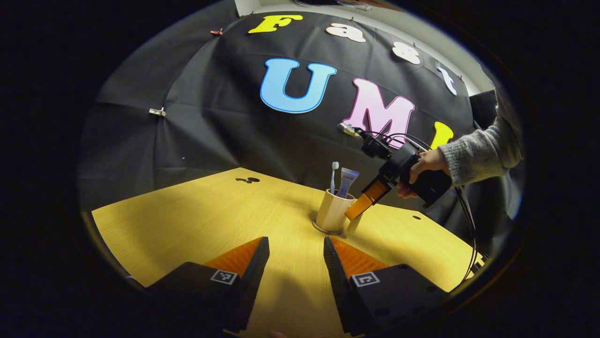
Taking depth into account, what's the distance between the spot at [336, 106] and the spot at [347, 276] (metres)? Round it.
0.66 m

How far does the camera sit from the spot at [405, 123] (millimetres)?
561 mm

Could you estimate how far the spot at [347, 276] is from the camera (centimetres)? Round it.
8 cm

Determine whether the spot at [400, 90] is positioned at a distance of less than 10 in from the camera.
No

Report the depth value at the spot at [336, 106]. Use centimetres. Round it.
58 cm

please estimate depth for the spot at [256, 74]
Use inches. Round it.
21 in

